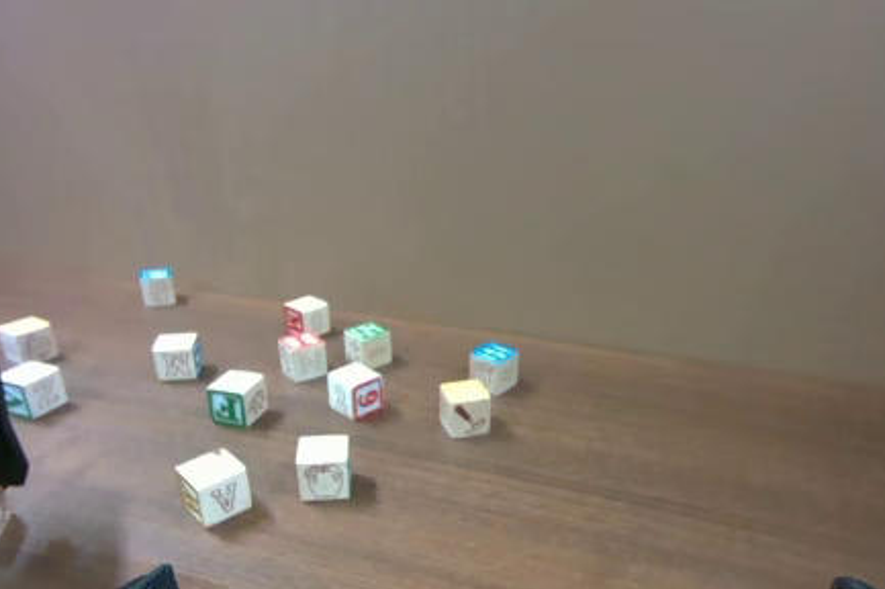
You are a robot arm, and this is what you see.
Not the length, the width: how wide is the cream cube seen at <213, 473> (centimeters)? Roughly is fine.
Roughly 4cm.
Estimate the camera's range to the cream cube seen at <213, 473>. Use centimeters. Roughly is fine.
Roughly 38cm from the viewpoint.
